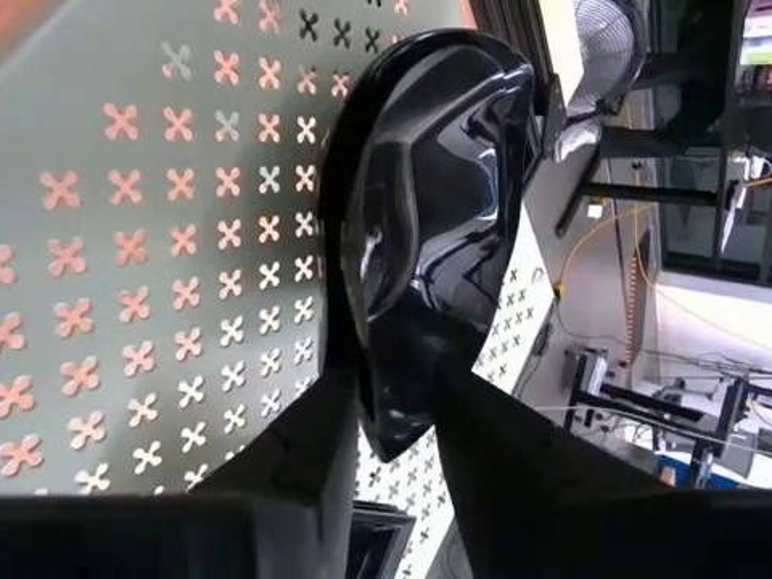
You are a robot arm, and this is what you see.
### How much lateral travel brings the tool tip in line with the glossy black wavy-edged mini plate at pixel (431, 225)?
right: 0.3 inches

### What is the forward (approach-axis) distance from the jaw tips to the glossy black wavy-edged mini plate at pixel (431, 225)?
0.7 inches

